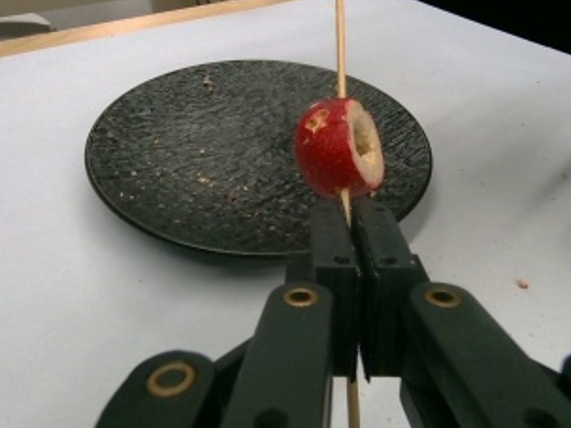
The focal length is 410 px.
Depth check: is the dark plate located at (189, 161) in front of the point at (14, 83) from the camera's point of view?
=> Yes.
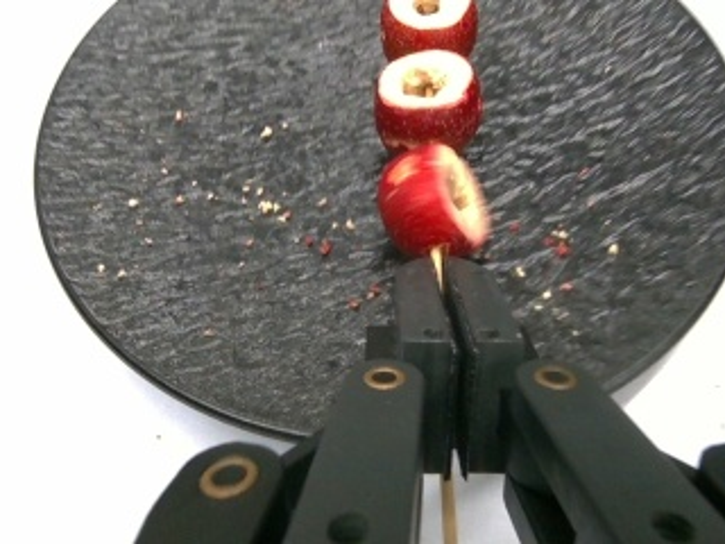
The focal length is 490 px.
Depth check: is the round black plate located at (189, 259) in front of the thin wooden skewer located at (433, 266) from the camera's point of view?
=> No.
